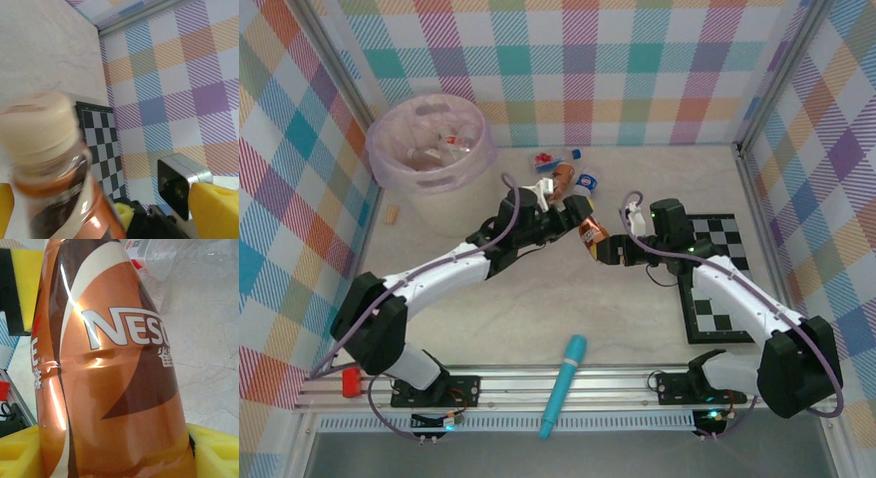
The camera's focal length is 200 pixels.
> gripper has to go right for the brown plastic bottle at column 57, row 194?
No.
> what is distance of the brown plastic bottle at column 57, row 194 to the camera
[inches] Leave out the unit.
3.2
